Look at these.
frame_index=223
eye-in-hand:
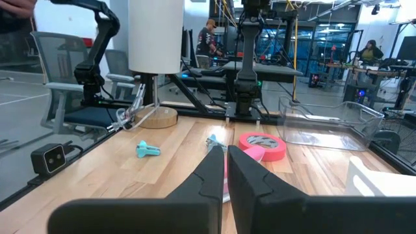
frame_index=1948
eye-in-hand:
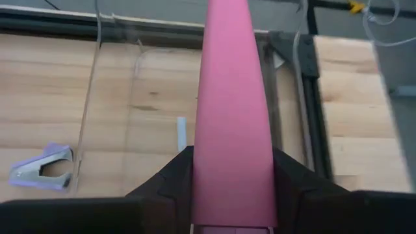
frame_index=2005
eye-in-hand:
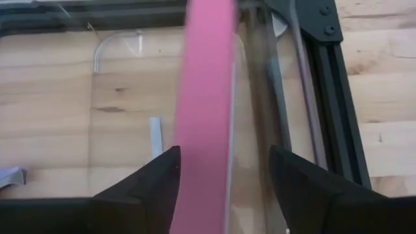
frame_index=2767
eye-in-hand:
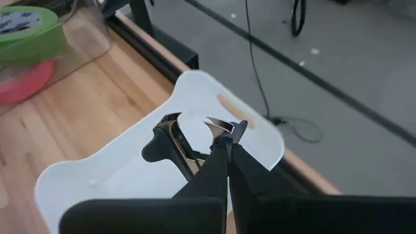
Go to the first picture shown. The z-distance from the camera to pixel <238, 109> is 0.77 m.
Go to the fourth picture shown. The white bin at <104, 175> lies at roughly 0.25 m from the camera.
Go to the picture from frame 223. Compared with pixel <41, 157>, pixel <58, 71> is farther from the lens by 1.13 m.
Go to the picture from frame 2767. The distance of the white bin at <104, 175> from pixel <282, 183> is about 0.24 m.
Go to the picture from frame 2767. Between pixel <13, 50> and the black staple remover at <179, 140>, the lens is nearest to the black staple remover at <179, 140>.
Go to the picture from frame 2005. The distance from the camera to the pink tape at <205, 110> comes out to 0.12 m.
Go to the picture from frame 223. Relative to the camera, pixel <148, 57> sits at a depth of 0.59 m.
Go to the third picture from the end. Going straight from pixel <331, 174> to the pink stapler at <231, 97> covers 0.20 m.
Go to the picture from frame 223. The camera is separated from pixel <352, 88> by 4.77 m.
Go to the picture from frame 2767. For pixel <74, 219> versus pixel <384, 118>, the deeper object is pixel <384, 118>.
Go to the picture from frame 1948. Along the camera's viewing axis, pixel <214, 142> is 0.09 m out.
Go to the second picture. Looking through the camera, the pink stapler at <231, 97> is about 0.10 m away.
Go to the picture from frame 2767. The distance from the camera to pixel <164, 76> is 0.34 m.
